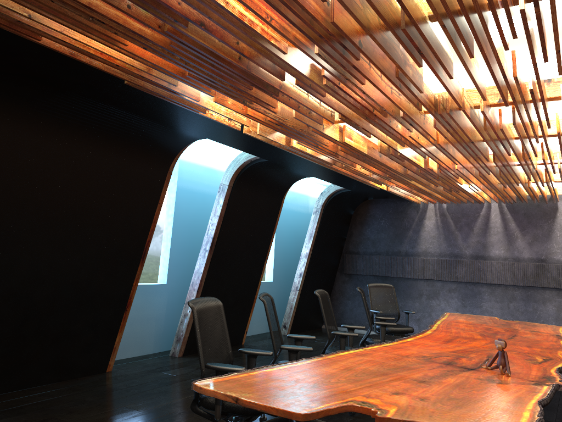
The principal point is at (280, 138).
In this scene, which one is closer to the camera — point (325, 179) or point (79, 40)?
point (79, 40)

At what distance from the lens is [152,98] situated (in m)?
4.78

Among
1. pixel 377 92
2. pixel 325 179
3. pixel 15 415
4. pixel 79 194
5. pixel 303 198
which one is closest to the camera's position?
pixel 377 92

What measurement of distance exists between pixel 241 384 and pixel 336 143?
128 inches

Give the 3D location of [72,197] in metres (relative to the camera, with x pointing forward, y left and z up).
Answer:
(5.42, 2.35, -0.66)

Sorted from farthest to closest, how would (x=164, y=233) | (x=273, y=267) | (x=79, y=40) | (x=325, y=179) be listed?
(x=273, y=267) → (x=325, y=179) → (x=164, y=233) → (x=79, y=40)

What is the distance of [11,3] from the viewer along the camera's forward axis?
2863mm

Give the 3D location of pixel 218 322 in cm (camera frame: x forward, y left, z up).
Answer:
(405, 52, -154)

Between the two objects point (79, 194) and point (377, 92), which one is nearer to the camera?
point (377, 92)

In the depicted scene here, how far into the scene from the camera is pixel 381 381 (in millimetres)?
3202

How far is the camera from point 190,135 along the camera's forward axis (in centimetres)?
620

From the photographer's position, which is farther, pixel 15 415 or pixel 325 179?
pixel 325 179

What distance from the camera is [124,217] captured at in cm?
607

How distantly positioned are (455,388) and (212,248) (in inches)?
198

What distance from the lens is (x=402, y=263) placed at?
427 inches

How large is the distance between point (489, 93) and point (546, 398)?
8.55 ft

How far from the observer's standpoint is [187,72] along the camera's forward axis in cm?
374

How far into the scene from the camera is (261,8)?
2770 mm

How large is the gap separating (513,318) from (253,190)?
19.2ft

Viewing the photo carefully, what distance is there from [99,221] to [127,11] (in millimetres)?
3666

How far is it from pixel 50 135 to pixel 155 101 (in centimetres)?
121

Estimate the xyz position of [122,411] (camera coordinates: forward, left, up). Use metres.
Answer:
(4.81, 1.58, -2.72)

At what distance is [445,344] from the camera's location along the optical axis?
4871mm
